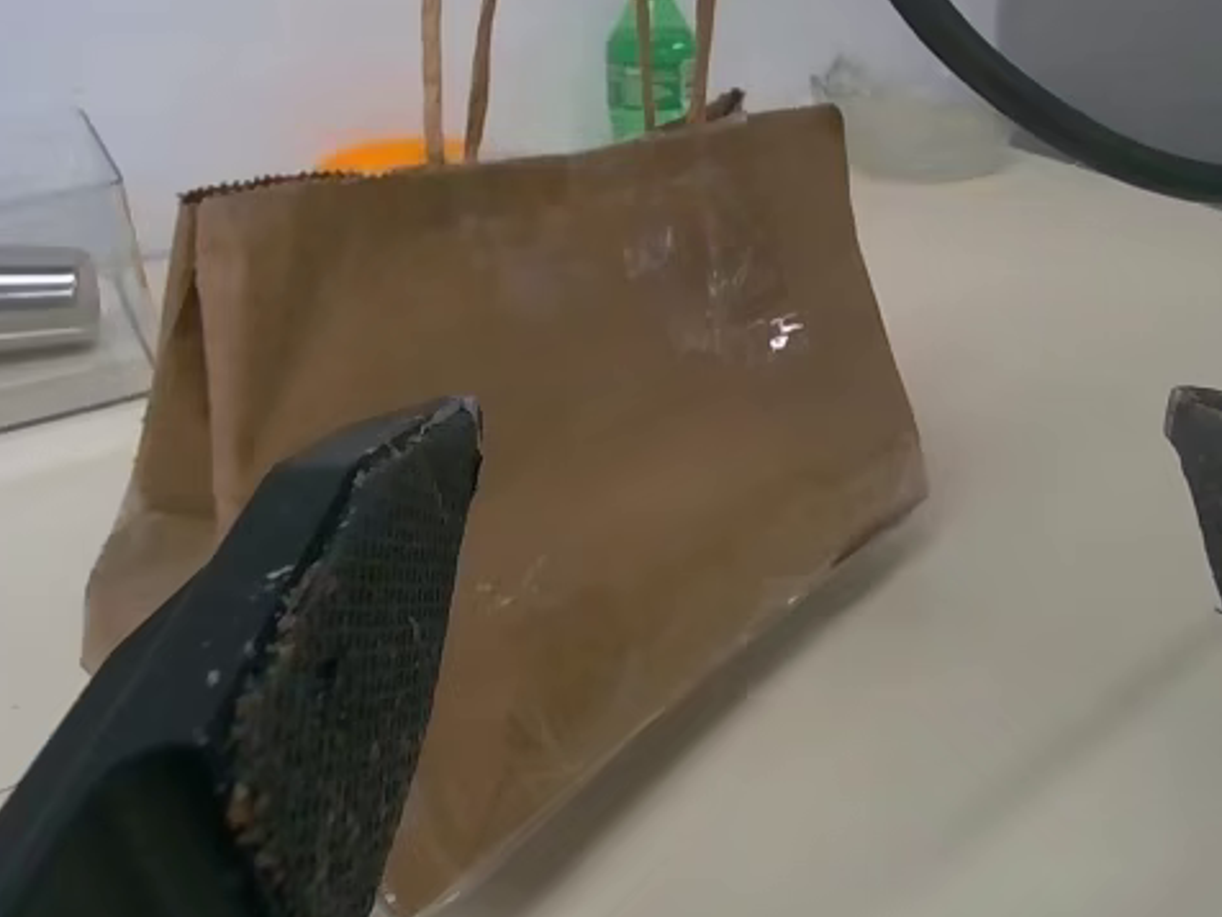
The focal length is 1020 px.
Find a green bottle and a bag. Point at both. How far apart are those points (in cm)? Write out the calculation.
Green bottle: at (619, 98), depth ≈ 67.5 cm
Bag: at (653, 309), depth ≈ 25.9 cm
Gap across the image ≈ 16.2 cm
Depth gap = 67.5 - 25.9 = 41.6 cm
Straight-line distance = √(gap across the image² + depth gap²) = √(16.2² + 41.6²) = 44.6 cm
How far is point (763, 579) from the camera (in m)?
0.273
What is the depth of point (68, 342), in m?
0.477
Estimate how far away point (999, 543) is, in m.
0.346
